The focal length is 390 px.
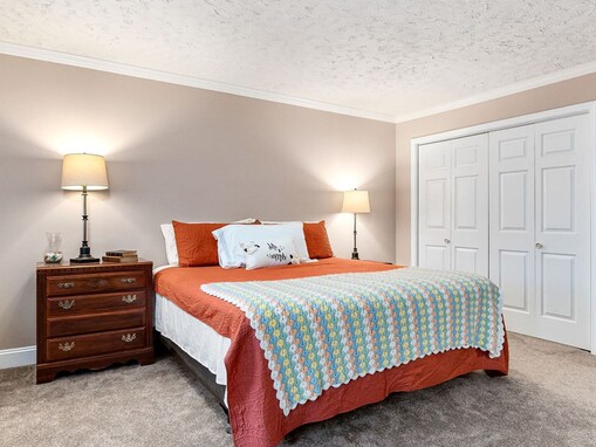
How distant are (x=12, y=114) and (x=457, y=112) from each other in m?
4.13

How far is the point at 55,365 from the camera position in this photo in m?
2.53

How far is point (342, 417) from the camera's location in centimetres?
209

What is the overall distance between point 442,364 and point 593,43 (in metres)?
2.55

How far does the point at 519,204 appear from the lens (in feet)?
12.5

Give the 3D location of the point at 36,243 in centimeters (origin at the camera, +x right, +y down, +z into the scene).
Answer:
(-199, 16, 292)

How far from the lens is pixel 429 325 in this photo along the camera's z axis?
87.9 inches

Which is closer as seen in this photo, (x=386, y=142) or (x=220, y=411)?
(x=220, y=411)

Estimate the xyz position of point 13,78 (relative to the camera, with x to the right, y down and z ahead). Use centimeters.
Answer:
(-212, -107, 286)

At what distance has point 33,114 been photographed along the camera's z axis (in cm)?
292

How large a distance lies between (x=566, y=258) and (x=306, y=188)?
2455 mm

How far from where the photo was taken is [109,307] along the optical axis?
107 inches

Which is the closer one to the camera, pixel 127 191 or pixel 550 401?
pixel 550 401

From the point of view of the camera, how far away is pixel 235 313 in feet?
5.80

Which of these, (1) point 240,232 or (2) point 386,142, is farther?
(2) point 386,142

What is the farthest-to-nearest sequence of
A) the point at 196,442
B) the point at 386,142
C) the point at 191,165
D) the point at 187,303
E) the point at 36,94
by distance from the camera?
the point at 386,142
the point at 191,165
the point at 36,94
the point at 187,303
the point at 196,442

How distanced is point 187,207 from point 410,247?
272 centimetres

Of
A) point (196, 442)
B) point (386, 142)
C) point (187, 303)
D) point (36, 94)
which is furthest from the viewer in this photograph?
point (386, 142)

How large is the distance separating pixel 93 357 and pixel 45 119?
183 centimetres

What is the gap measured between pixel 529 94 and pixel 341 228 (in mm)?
2220

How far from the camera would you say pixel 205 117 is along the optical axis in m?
3.65

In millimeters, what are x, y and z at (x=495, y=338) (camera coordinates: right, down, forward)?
(1250, 732, 2547)

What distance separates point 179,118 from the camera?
353 centimetres
